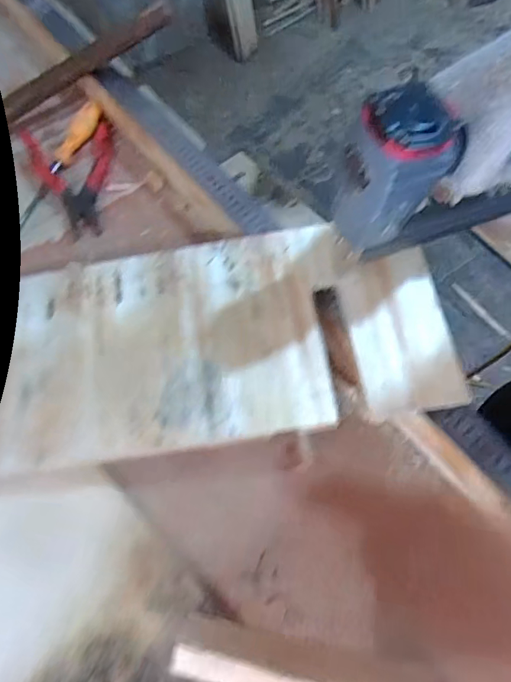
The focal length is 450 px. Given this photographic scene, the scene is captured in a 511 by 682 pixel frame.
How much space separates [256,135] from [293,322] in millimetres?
1486

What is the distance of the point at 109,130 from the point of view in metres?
0.631

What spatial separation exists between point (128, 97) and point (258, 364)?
44.0cm

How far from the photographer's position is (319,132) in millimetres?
1699

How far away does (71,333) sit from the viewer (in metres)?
0.432

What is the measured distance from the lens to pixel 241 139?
167.4 cm

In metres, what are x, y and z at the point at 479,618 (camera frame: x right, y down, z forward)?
(0.185, 0.229, 0.372)

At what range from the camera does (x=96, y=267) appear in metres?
0.458

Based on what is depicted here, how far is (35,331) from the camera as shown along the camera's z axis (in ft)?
1.431

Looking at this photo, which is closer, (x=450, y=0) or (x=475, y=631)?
(x=475, y=631)

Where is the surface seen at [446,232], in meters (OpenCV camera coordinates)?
(0.176, -0.100, 0.416)

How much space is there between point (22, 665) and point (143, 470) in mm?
169

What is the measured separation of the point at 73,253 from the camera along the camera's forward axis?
0.544m

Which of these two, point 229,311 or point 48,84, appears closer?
point 229,311

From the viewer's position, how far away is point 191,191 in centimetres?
54.2

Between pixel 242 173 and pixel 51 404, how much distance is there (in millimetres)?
1429

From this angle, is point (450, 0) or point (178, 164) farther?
point (450, 0)

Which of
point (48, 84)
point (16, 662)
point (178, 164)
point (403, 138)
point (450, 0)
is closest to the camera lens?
point (403, 138)

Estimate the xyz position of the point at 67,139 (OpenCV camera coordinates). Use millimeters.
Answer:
(-258, -276, 619)

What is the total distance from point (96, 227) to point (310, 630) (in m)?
0.482

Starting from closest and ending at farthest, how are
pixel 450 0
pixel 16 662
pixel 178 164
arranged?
pixel 16 662
pixel 178 164
pixel 450 0

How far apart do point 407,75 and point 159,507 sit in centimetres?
201.2

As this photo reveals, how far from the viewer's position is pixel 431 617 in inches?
14.71
